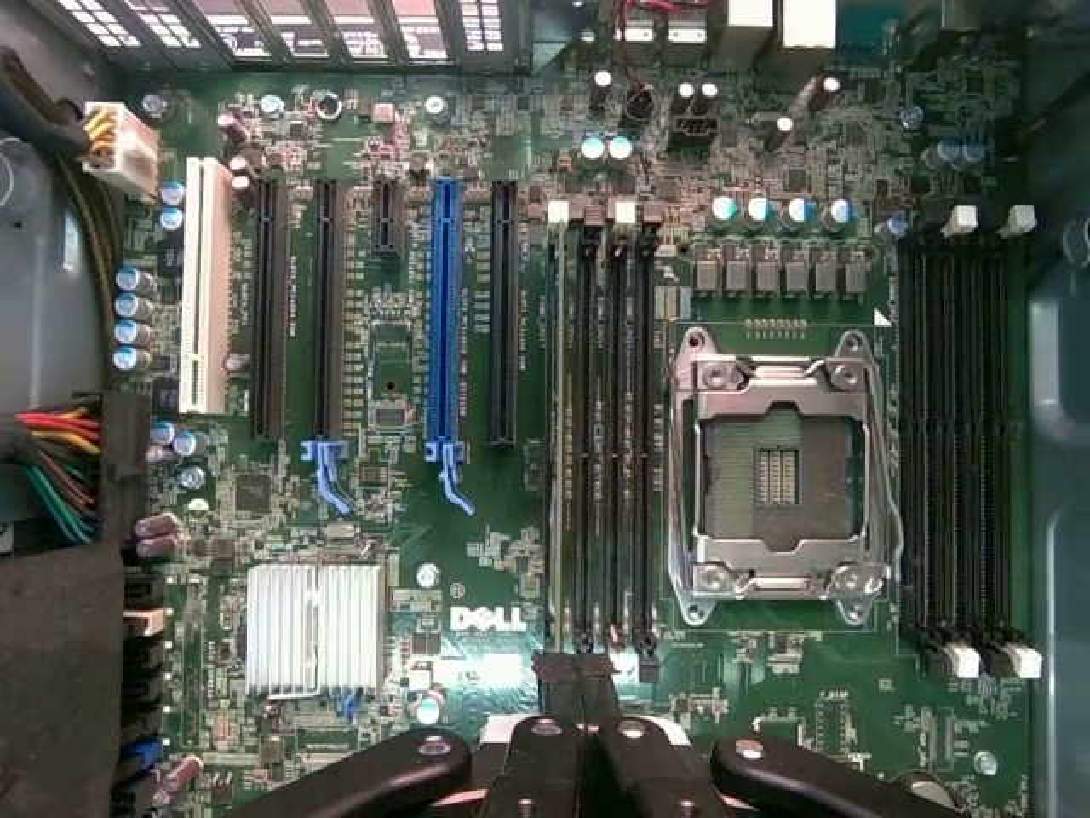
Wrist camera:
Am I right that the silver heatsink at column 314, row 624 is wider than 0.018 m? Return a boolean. true
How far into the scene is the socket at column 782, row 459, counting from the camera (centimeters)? about 23.5 cm
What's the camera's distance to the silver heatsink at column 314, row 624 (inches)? about 8.9 in
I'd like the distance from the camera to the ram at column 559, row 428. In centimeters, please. about 23.4 cm
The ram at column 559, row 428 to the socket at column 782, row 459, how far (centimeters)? about 7.9 cm
